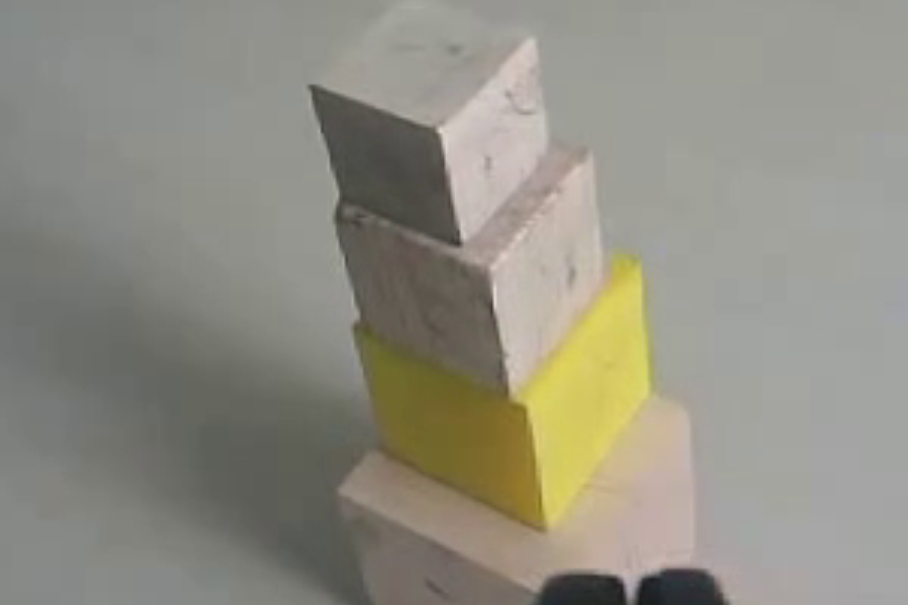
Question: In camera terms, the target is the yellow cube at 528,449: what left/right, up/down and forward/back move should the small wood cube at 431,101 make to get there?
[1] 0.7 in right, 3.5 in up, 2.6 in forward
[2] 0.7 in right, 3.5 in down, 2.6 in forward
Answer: [2]

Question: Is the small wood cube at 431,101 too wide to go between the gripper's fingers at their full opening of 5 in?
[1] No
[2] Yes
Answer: [1]

